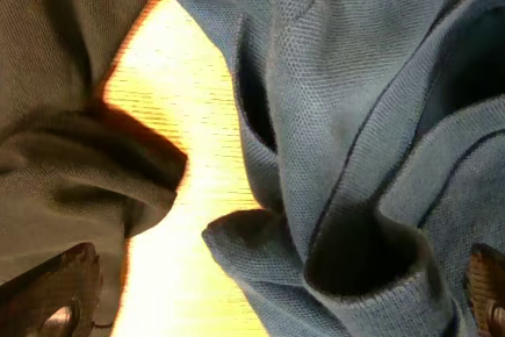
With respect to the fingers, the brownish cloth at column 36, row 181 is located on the left.
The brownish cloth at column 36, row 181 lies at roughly 14.1 cm from the camera.
